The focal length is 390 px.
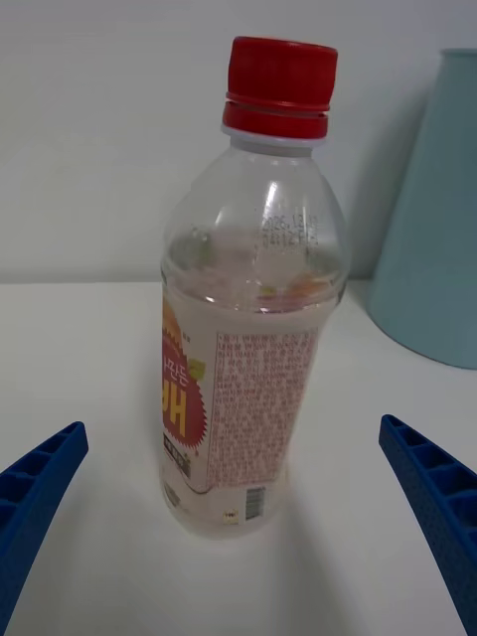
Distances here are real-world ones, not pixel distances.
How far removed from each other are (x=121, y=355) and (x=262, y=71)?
25.4cm

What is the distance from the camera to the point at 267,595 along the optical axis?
0.573 ft

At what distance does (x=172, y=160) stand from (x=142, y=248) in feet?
0.299

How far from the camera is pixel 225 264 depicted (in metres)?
0.120

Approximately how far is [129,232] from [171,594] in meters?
0.303

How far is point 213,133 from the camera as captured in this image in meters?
0.340

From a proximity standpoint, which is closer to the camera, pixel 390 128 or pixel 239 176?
pixel 239 176

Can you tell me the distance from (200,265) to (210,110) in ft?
0.863

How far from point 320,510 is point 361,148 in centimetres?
31.5

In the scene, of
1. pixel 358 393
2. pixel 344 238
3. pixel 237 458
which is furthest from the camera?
pixel 344 238

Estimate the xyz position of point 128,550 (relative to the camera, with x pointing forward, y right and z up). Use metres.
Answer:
(0.188, -0.053, -0.112)

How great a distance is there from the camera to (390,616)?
17.1 cm

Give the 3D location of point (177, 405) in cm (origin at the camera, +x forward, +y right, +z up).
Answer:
(15.8, -2.4, -3.5)

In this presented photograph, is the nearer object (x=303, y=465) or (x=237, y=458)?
(x=237, y=458)

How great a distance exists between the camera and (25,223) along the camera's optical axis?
363 millimetres

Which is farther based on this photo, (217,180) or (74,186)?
(74,186)

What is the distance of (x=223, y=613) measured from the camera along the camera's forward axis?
16.7 cm

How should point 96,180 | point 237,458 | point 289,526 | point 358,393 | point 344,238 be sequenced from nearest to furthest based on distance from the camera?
point 237,458 < point 289,526 < point 358,393 < point 96,180 < point 344,238

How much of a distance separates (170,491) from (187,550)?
0.028 metres

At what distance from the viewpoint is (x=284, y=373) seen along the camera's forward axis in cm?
14.1

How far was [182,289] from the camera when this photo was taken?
12.5 centimetres

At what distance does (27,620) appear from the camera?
160 mm

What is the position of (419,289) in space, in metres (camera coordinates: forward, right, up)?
(0.329, 0.155, 0.026)
